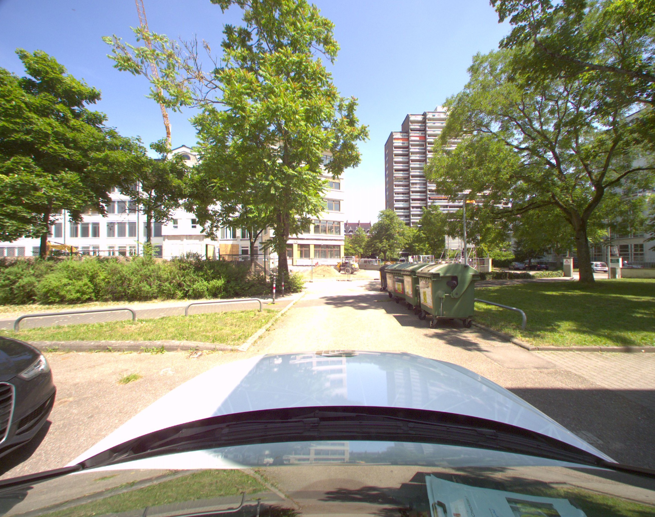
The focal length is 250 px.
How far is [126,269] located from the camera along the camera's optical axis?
929 cm

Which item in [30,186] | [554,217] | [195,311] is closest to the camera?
[195,311]

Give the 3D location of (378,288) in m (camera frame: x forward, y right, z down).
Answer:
(14.77, 2.77, 1.89)

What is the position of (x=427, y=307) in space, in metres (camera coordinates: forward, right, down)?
(5.79, 2.26, 1.17)

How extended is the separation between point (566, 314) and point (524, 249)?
2011 inches

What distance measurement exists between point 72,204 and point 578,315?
16607 mm

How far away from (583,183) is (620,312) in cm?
1943

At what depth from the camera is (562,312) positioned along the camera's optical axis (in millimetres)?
6242

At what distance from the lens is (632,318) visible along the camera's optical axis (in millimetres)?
5575

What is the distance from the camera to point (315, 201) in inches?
367

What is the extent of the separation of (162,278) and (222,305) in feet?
11.9

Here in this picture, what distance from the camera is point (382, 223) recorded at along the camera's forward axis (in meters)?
50.9

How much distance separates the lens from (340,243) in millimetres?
43554

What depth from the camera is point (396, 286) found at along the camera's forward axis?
889cm

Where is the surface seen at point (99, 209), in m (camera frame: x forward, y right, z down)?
(10.55, -9.99, -2.00)

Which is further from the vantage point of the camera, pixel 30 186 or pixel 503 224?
pixel 503 224

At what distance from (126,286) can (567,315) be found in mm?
14510

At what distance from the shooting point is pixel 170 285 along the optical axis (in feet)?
32.0

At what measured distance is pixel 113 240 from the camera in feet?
143

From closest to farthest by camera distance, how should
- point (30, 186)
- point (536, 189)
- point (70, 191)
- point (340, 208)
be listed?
point (30, 186) → point (70, 191) → point (536, 189) → point (340, 208)

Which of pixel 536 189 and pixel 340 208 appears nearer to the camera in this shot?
pixel 536 189

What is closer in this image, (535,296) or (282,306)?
(282,306)

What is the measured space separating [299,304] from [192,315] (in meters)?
3.44
